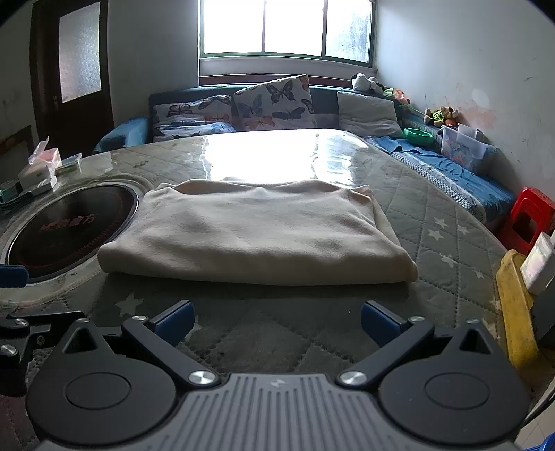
Which one is closer to the lens, the sofa @ <167, 100> or the spot at pixel <167, 206>, in this image?
The spot at pixel <167, 206>
Find which of the spot at pixel <217, 204> and the spot at pixel <400, 280> lies farther from the camera.
The spot at pixel <217, 204>
depth of the spot at pixel <485, 153>
Measure in mm.
Approximately 1301 mm
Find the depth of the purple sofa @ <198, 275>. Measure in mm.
Not found
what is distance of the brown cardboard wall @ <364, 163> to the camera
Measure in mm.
Brown cardboard wall not found
